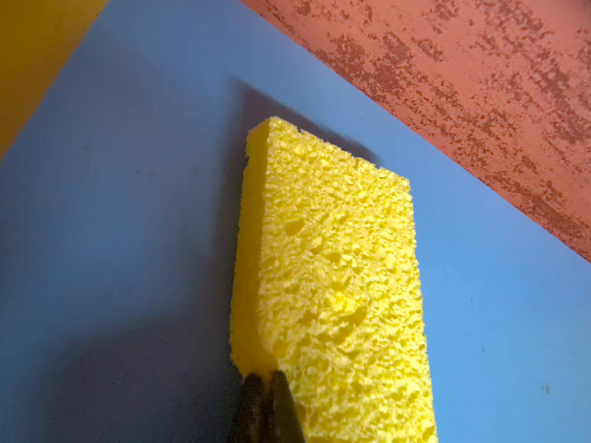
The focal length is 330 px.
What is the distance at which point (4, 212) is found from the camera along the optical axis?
79mm

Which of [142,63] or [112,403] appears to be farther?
[142,63]

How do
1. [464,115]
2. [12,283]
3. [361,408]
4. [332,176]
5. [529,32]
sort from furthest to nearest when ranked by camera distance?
[464,115] > [529,32] > [332,176] > [361,408] > [12,283]

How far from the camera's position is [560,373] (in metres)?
0.22

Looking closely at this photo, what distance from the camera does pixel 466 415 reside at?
16.1cm

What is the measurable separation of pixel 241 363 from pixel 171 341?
21mm

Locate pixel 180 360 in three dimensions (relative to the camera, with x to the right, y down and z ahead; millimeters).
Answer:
(-33, 37, 96)

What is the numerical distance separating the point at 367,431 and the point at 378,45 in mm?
228

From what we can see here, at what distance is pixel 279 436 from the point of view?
2.90 inches

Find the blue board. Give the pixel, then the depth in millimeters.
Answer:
(101, 242), 91 millimeters

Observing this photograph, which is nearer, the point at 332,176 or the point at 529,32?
the point at 332,176

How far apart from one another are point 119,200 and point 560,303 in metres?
0.28

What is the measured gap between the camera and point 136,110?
106 millimetres

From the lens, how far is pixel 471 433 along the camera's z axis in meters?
0.16

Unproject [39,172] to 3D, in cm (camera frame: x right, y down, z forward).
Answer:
(-7.1, -1.3, 8.6)

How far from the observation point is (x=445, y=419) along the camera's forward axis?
0.502 ft

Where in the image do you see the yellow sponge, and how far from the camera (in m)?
[333, 292], 0.111 m

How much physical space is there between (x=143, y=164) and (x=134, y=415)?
67 millimetres

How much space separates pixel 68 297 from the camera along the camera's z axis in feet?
0.27
